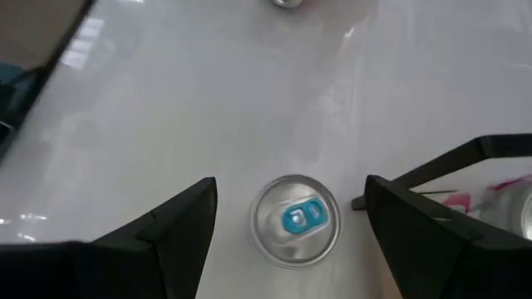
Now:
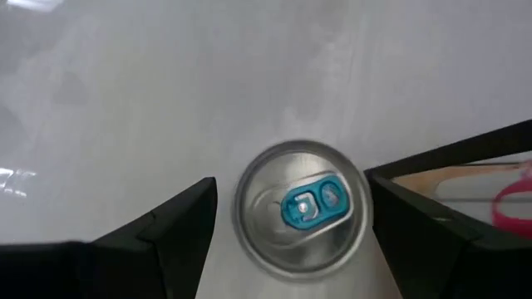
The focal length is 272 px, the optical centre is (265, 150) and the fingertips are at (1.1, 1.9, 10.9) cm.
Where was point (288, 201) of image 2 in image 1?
[287, 214]
